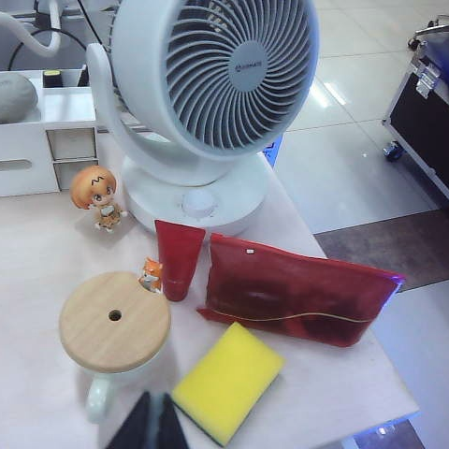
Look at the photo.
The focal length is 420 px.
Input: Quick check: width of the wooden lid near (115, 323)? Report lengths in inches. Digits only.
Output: 3.9
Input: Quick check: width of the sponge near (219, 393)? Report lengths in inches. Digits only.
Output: 2.6
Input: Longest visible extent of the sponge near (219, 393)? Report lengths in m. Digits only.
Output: 0.106
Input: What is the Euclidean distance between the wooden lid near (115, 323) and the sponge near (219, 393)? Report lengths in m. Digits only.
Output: 0.123
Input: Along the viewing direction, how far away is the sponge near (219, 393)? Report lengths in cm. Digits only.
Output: 41.7
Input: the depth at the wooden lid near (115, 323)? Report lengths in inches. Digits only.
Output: 15.7
